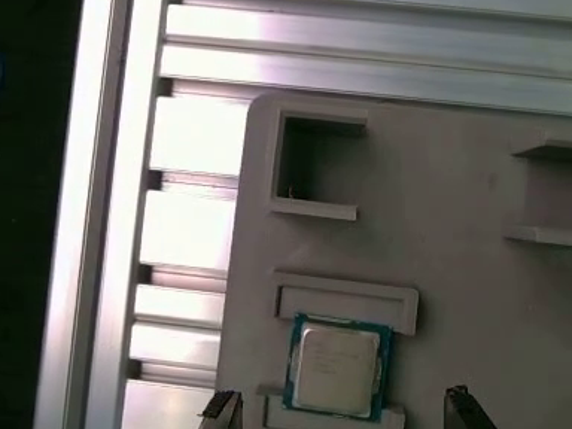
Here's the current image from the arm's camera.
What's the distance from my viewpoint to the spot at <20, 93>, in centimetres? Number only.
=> 115.1
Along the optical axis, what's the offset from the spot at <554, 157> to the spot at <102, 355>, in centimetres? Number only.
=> 3.7
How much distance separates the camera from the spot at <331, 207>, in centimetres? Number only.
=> 20.0
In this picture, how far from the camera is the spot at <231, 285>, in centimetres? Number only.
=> 24.3
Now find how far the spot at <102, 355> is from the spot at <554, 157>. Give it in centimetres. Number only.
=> 20.1
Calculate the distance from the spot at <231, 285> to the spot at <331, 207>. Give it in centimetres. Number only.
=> 6.5
